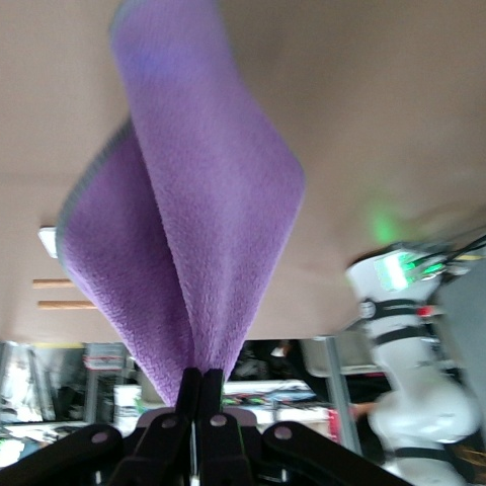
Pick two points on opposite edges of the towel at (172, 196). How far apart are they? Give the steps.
Physical size ≈ 11.3 cm
Edge pixels: (85, 173), (291, 229)
Apparent size = sqrt((291 - 85)^2 + (229 - 173)^2) = 213 px
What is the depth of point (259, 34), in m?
0.425
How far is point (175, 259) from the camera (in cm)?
17.9
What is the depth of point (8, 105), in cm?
46.8
